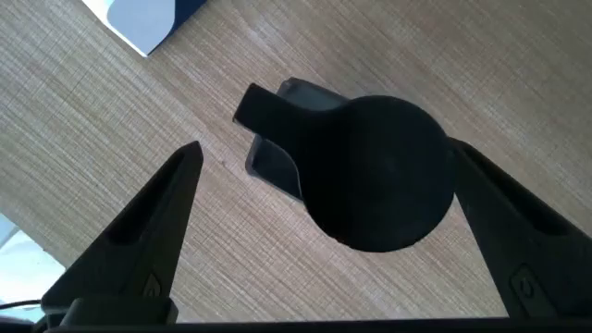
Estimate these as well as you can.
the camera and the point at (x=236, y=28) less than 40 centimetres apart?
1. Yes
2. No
1
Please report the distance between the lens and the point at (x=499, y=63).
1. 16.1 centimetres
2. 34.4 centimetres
1
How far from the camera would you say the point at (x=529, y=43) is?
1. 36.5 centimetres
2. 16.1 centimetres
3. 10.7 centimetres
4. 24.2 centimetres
2
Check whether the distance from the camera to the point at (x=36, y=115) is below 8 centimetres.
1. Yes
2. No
2
